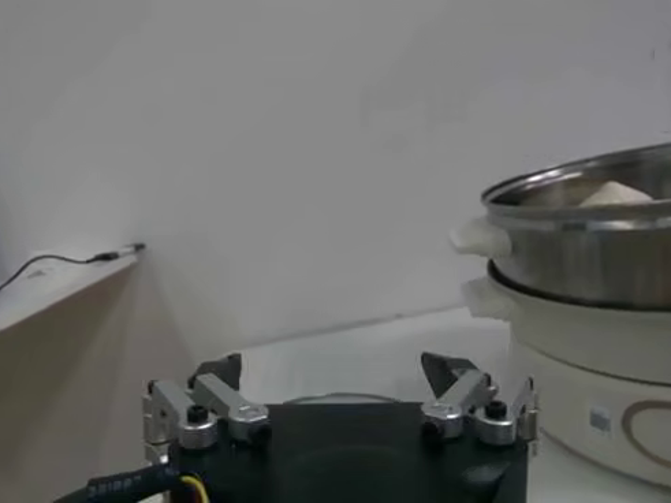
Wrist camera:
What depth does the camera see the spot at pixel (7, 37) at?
70.1 cm
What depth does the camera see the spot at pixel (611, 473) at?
36.4 cm
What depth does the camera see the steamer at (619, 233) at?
29.8 cm
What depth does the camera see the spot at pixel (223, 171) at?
73.5 cm
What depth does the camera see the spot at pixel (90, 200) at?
75.3 cm
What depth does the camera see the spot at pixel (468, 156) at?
71.8 cm
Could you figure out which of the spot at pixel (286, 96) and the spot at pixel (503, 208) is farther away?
The spot at pixel (286, 96)
